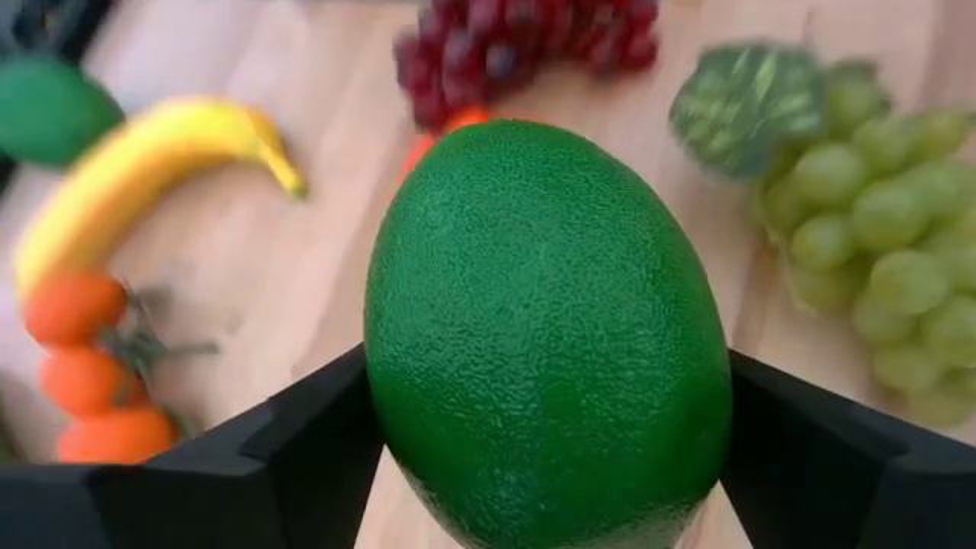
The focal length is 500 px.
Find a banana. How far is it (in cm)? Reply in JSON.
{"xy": [199, 131], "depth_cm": 27.6}
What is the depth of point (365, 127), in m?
0.280
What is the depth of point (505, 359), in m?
0.069
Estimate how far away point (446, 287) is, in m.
0.074
